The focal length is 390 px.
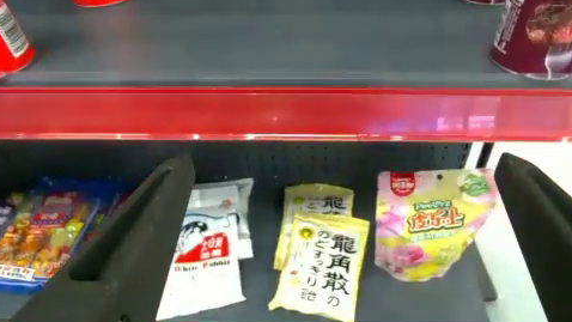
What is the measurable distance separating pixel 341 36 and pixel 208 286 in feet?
1.45

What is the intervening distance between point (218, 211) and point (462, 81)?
0.51m

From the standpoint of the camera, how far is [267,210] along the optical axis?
2.468ft

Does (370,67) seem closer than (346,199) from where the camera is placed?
Yes

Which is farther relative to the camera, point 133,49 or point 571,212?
point 133,49

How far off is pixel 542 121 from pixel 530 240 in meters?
0.24

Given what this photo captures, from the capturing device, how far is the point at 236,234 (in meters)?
0.67

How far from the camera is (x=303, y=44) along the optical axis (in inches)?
13.77

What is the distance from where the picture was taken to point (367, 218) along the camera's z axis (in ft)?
2.37

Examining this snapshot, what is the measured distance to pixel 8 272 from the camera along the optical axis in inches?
26.01

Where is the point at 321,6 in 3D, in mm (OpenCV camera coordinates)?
(39, -162, 421)

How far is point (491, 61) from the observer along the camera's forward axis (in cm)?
30.7

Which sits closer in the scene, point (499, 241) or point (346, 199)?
point (346, 199)

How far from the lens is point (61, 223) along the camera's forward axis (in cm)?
72.8

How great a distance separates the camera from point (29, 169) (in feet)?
2.72

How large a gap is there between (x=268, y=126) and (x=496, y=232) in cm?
126.6

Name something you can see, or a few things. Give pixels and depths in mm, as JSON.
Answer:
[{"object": "maroon can", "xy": [553, 13], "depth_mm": 260}, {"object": "pink-green bag", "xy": [427, 224], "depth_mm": 558}, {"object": "yellow packet", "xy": [320, 253], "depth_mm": 649}]

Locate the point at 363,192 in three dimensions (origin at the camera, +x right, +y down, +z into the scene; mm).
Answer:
(154, 63, 767)
